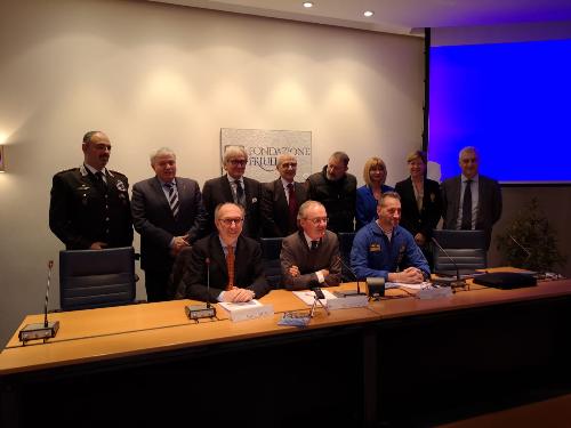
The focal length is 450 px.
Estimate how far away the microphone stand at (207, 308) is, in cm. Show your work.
Opposite edges: (206, 257), (213, 318)
Real span across the line of sight ~ 29.4 cm
Apparent span = sqrt((213 - 206)**2 + (318 - 257)**2) = 61 px
Depth = focal length * real span / apparent span = 450 * 29.4 / 61 = 216.9 cm
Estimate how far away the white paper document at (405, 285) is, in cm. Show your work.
Opposite edges: (385, 285), (430, 285)
Real span across the line of sight ~ 28.1 cm
Apparent span = 430 - 385 = 45 px
Depth = focal length * real span / apparent span = 450 * 28.1 / 45 = 281.0 cm
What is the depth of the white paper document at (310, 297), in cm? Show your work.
Opposite edges: (299, 298), (335, 296)
Real span across the line of sight ~ 21.0 cm
Apparent span = sqrt((335 - 299)**2 + (298 - 296)**2) = 36 px
Depth = focal length * real span / apparent span = 450 * 21.0 / 36 = 262.5 cm
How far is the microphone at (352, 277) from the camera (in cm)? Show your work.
Opposite edges: (340, 254), (358, 294)
Real span across the line of sight ~ 23.9 cm
Apparent span = sqrt((358 - 340)**2 + (294 - 254)**2) = 44 px
Depth = focal length * real span / apparent span = 450 * 23.9 / 44 = 244.4 cm
